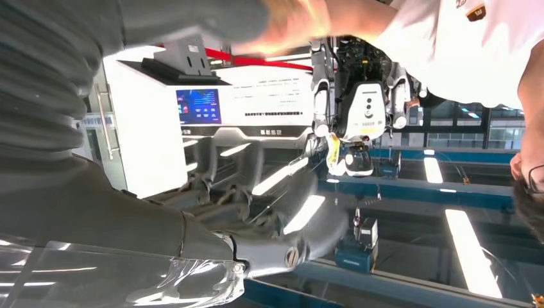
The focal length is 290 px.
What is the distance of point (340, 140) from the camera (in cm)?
243.0
